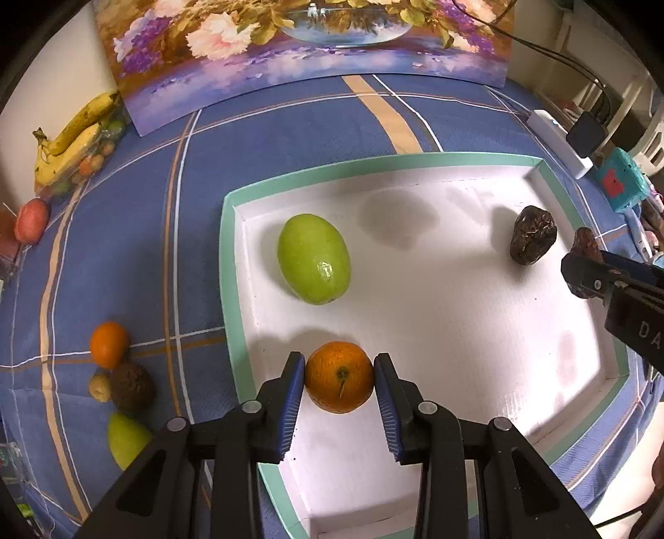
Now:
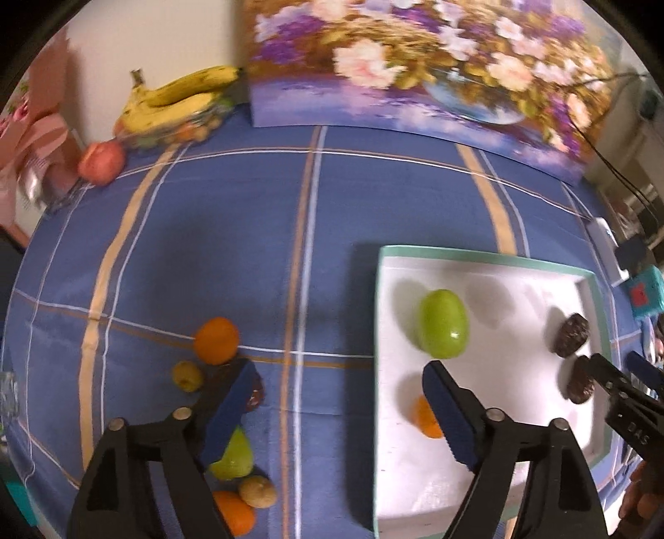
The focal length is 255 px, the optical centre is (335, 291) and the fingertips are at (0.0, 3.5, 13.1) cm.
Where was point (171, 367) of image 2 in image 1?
[88, 382]
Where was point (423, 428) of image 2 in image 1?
[321, 399]
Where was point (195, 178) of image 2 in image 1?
[94, 204]
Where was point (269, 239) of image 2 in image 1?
[146, 233]
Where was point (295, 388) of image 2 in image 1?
[180, 374]
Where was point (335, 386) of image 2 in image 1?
[215, 364]
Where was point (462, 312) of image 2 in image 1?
[330, 236]
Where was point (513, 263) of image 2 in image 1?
[419, 164]
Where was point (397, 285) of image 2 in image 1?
[263, 234]
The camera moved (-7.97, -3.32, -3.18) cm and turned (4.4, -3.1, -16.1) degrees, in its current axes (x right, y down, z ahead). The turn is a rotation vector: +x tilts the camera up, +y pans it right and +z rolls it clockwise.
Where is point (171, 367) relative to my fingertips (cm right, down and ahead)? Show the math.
In image 1: (88, 382)
Lens distortion: too large to triangulate
Estimated depth ≈ 17.3 cm
Right of the camera ≈ -13.6 cm
Down from the camera ≈ 6.3 cm
From the fingertips = (right, down, depth) − fingertips = (-13.6, 6.3, 17.3) − (0.0, 3.5, 13.1) = (-13.6, 2.8, 4.2) cm
Between the fingers? no
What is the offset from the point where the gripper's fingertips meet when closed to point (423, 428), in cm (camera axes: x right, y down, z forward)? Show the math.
In image 1: (321, 399)
Lens distortion: too large to triangulate
Estimated depth ≈ 14.9 cm
Right of the camera ≈ 6.0 cm
Down from the camera ≈ 9.3 cm
From the fingertips = (right, down, depth) − fingertips = (6.0, 9.3, 14.9) − (0.0, 3.5, 13.1) = (6.0, 5.8, 1.8) cm
Between the fingers? no
